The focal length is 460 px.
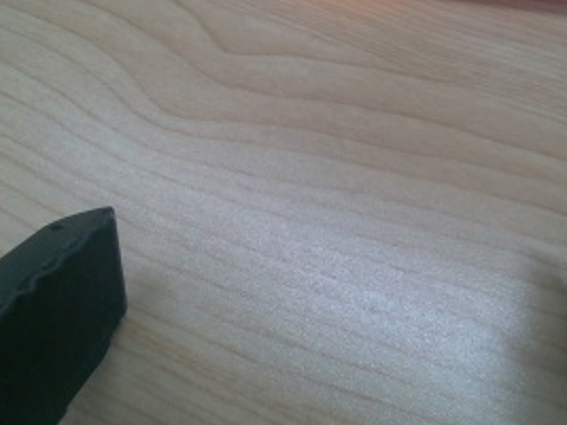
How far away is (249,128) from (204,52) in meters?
0.029

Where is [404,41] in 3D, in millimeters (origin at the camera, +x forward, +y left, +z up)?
(126, -34, 48)

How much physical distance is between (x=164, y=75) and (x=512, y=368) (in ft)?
0.357

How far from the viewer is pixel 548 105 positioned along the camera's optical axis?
115 mm

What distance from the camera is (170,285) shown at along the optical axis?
0.329ft

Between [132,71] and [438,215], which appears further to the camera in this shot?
[132,71]

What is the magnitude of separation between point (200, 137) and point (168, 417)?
6.3 centimetres

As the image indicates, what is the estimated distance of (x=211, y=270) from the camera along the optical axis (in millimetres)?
101

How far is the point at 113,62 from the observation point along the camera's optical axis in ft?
0.419

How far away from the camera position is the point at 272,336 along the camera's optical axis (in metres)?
0.095

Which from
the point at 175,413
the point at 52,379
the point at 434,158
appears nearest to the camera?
the point at 52,379

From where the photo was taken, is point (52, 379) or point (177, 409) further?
point (177, 409)

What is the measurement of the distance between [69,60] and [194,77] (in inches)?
1.42

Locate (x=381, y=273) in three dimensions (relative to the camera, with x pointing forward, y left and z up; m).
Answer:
(0.099, -0.021, -0.013)

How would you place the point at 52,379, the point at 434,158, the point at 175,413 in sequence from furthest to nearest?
the point at 434,158 > the point at 175,413 > the point at 52,379

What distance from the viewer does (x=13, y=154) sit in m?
0.116

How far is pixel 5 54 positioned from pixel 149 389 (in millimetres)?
102

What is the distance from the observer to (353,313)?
96 millimetres

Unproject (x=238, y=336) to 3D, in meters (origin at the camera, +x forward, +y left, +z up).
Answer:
(0.095, 0.009, -0.025)

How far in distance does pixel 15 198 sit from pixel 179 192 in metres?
0.038

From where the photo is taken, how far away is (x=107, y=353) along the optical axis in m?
0.095

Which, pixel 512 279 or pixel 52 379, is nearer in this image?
pixel 52 379

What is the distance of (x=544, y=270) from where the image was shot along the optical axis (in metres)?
0.097
